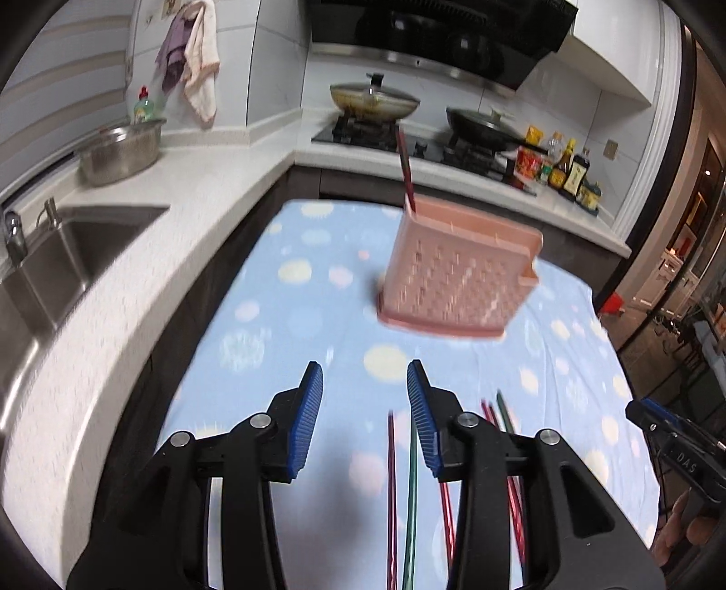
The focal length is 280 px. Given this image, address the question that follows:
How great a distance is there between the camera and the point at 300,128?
871 mm

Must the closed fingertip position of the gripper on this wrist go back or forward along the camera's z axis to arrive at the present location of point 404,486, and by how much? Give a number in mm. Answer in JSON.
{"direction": "forward", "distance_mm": 73}

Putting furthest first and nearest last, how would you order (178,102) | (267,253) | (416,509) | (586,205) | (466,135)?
1. (586,205)
2. (466,135)
3. (178,102)
4. (267,253)
5. (416,509)

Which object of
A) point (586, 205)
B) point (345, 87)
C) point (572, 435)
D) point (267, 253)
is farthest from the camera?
point (586, 205)

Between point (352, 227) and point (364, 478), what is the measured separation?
15.49 inches

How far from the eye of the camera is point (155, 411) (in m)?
0.221

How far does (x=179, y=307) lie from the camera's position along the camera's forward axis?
30.0 centimetres

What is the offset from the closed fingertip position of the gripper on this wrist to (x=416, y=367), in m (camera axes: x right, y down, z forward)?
(0.022, -0.005, -0.020)

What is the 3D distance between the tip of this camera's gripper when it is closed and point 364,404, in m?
0.149

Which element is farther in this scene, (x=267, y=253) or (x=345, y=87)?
(x=345, y=87)

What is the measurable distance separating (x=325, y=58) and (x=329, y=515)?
1.395m

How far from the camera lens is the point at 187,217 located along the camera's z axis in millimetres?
343

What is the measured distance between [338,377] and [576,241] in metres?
0.971

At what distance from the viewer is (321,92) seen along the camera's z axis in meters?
0.993

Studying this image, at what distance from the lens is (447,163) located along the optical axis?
30.26 inches

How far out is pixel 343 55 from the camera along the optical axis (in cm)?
86.3

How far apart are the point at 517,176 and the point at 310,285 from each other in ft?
3.466

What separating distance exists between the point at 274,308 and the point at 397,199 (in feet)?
1.797

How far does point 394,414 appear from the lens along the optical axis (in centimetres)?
25.8

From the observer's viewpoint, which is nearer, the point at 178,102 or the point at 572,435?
the point at 572,435

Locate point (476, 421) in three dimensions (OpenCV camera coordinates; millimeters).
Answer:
(34, 38, 73)

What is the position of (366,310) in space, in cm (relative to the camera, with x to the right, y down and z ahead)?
(0.4, 2.0, 35.3)

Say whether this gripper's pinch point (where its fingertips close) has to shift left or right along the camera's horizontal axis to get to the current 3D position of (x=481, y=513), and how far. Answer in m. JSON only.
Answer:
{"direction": "right", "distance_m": 0.026}

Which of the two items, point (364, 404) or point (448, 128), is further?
point (448, 128)

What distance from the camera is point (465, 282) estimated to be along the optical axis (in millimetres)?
289

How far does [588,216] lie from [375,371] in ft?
3.880

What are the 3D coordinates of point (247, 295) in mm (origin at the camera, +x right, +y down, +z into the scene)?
(-146, 2, 331)
